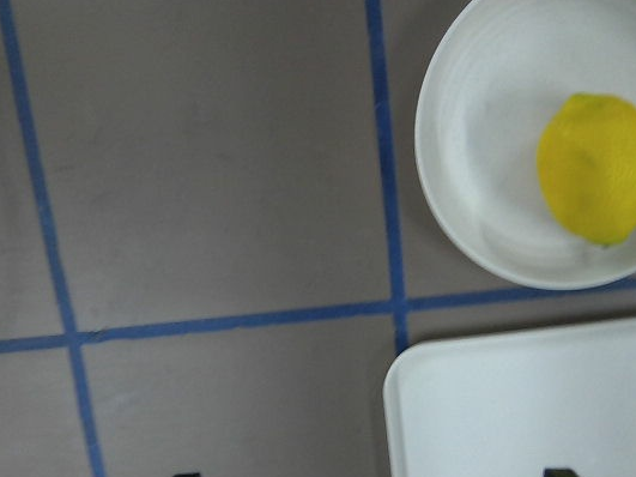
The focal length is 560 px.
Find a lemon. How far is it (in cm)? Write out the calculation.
Pixel: (598, 151)
Endpoints: (567, 227), (630, 103)
Span in pixels = sqrt((630 - 567)**2 + (227 - 103)**2) = 139 px
Physical span ~ 7.6 cm
Distance = focal length * physical span / span in pixels = 560 * 7.6 / 139 = 30.6 cm
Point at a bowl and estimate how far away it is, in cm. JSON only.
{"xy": [515, 54], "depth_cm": 35.4}
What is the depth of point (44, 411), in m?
0.419
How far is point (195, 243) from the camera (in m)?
0.388
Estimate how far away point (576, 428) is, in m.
0.408
